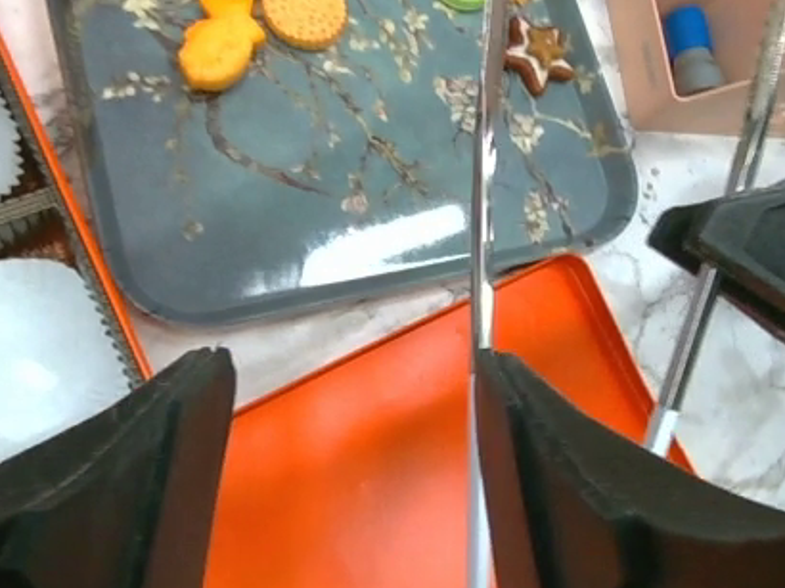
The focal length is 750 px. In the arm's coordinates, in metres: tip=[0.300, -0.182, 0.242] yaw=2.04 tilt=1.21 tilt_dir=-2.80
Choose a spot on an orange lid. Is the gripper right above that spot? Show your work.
Orange lid: pixel (341, 533)
Spot straight below the gripper: (221, 455)
Offset right in the image ≈ 0.060 m
Offset up in the image ≈ -0.035 m
Image right, in the arm's axes = (cos(yaw), sin(yaw)) = (cos(2.04), sin(2.04)) = (-0.452, 0.892)
Image up, in the arm's axes = (-sin(yaw), cos(yaw)) = (-0.892, -0.452)
Move = offset right × image right + offset up × image up = 0.060 × (-0.452, 0.892) + (-0.035) × (-0.892, -0.452) = (0.004, 0.069) m
Target = tip + move = (0.300, -0.182) + (0.004, 0.069) = (0.304, -0.113) m
Distance to move = √(0.004² + 0.069²) = 0.069 m
Lined up (within 0.02 m)? 0.069 ≥ 0.02, so no
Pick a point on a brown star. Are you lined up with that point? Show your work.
Brown star: pixel (540, 50)
Spot straight below the gripper: (221, 455)
Offset right in the image ≈ 0.169 m
Offset up in the image ≈ 0.237 m
Image right, in the arm's axes = (cos(yaw), sin(yaw)) = (cos(2.04), sin(2.04)) = (-0.452, 0.892)
Image up, in the arm's axes = (-sin(yaw), cos(yaw)) = (-0.892, -0.452)
Move = offset right × image right + offset up × image up = 0.169 × (-0.452, 0.892) + 0.237 × (-0.892, -0.452) = (-0.288, 0.044) m
Target = tip + move = (0.300, -0.182) + (-0.288, 0.044) = (0.012, -0.138) m
Distance to move = √((-0.288)² + 0.044²) = 0.291 m
Lined up (within 0.02 m)? 0.291 ≥ 0.02, so no
